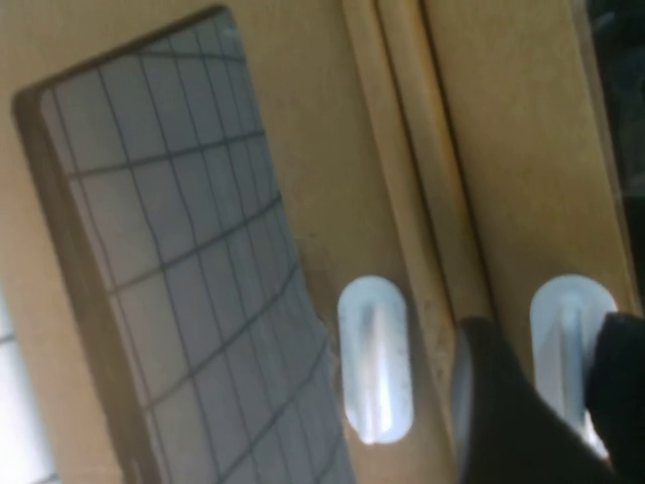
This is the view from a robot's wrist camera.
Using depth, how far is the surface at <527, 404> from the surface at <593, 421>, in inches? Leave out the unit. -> 2
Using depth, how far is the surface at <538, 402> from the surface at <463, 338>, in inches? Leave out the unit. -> 1
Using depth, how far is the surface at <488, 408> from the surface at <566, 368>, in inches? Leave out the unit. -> 2
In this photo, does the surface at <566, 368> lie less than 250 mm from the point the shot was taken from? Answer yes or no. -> Yes
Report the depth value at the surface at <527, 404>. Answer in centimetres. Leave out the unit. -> 8
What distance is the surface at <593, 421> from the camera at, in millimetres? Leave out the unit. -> 121
